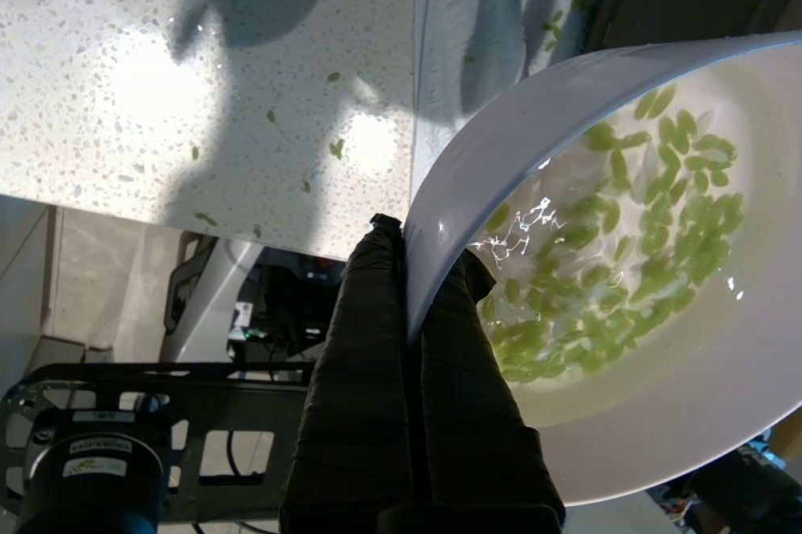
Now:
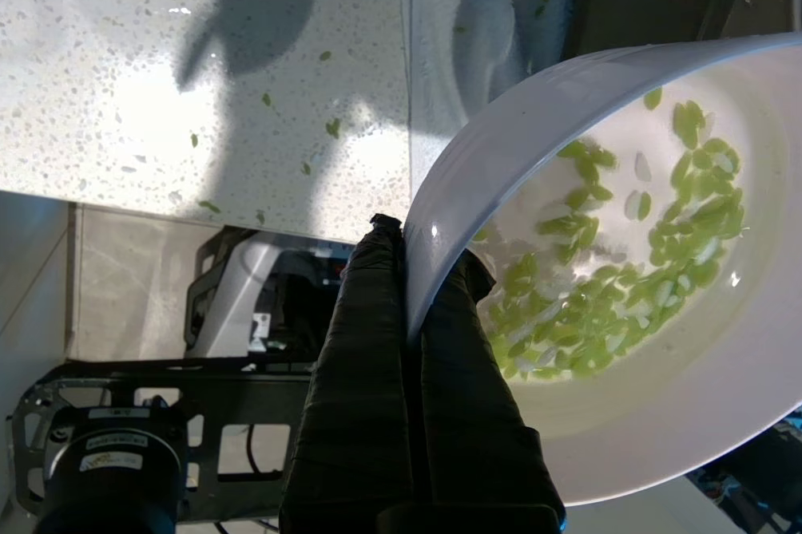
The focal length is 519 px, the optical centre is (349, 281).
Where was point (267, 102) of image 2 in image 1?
[272, 119]
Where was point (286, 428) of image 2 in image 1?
[269, 434]
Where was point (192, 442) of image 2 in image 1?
[175, 446]
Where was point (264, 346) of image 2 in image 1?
[243, 335]
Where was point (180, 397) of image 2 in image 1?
[166, 403]
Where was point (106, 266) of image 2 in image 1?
[87, 244]
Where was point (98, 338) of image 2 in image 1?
[75, 316]
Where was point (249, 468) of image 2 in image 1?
[230, 471]
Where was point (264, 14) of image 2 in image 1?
[274, 32]
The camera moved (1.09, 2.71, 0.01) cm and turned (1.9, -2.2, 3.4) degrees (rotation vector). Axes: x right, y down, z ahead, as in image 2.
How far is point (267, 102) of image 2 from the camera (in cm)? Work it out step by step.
In image 1: (272, 119)
Lens distortion: small
With the camera's turn undone = (272, 119) rotated by (-1.9, 2.2, -3.4) degrees = (284, 143)
Disparity in y = 143 - 102 = 41 px
Pixels from centre = 143 - 281 = -138 px
Depth = (focal length × move down - pixels from centre × move ahead) / disparity = (519 × 2.71 - (-138) × 0.01) / 41 = (1406.49 - (-1.38)) / 41 = 1407.87 / 41 = 34.3 cm
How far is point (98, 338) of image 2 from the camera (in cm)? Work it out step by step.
In image 1: (75, 316)
Lens distortion: small
With the camera's turn undone = (75, 316) rotated by (-1.9, 2.2, -3.4) degrees = (102, 348)
Disparity in y = 348 - 338 = 10 px
Pixels from centre = 348 - 281 = 67 px
Depth = (focal length × move down - pixels from centre × move ahead) / disparity = (519 × 2.71 - 67 × 0.01) / 10 = (1406.49 - 0.67) / 10 = 1405.82 / 10 = 140.6 cm
